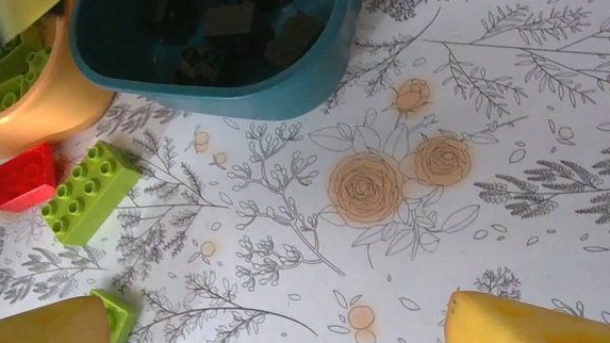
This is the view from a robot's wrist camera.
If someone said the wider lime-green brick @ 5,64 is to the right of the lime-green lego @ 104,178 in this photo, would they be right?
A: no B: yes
A
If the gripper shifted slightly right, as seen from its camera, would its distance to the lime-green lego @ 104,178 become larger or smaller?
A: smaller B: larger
B
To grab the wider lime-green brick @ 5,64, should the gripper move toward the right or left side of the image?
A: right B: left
B
